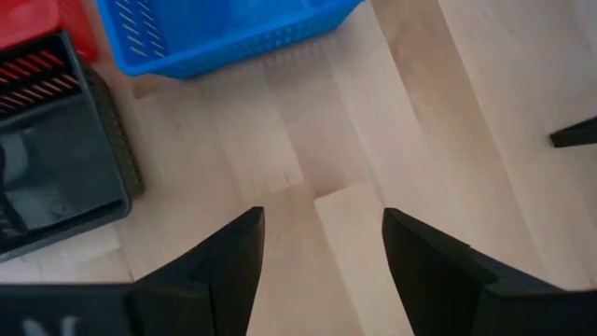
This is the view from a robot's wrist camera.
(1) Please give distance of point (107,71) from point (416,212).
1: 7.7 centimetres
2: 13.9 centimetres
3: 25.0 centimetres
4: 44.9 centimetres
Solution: 3
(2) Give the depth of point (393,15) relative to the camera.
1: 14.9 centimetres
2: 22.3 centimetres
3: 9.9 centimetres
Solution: 2
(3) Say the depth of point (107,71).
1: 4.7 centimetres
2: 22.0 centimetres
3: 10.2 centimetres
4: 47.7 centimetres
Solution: 2
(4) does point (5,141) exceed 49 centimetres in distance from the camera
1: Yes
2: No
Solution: 2
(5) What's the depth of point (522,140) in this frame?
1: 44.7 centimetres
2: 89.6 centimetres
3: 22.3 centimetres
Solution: 3
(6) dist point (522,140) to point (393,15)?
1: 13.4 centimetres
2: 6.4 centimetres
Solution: 1
